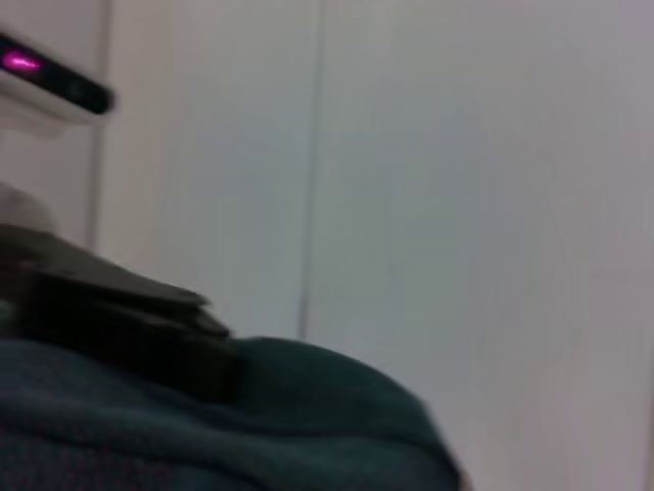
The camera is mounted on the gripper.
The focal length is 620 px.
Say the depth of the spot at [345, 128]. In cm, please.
62.8
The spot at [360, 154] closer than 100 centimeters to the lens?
yep
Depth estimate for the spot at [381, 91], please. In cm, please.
59.0
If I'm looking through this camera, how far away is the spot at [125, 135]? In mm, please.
1101
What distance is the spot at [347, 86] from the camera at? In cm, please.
62.7
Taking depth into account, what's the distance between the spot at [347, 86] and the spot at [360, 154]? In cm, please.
7.4
